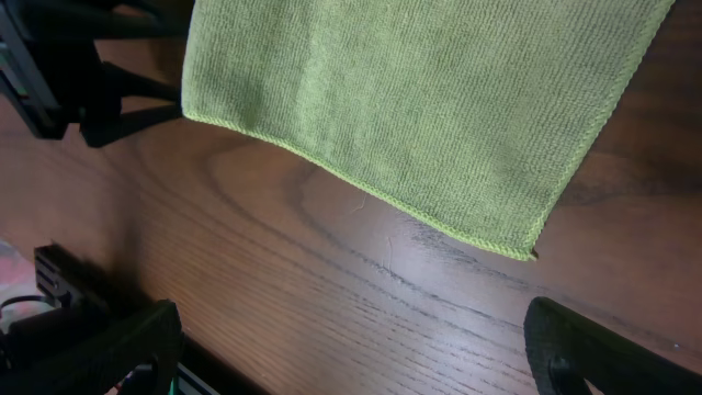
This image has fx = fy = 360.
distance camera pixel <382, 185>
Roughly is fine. 19 cm
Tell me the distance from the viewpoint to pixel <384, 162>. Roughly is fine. 19 cm
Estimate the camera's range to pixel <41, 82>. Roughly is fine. 20 cm
